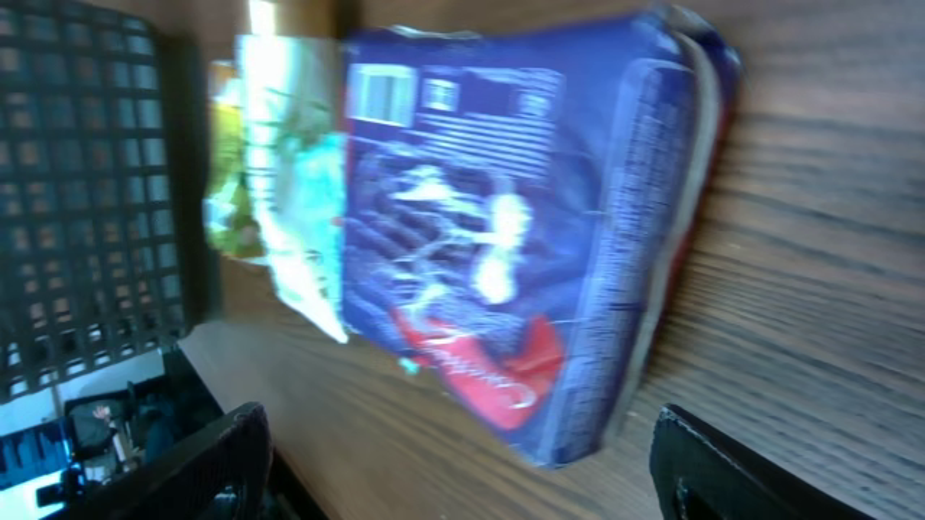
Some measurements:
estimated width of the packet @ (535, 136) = 11.1 centimetres.
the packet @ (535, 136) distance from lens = 11.8 centimetres.
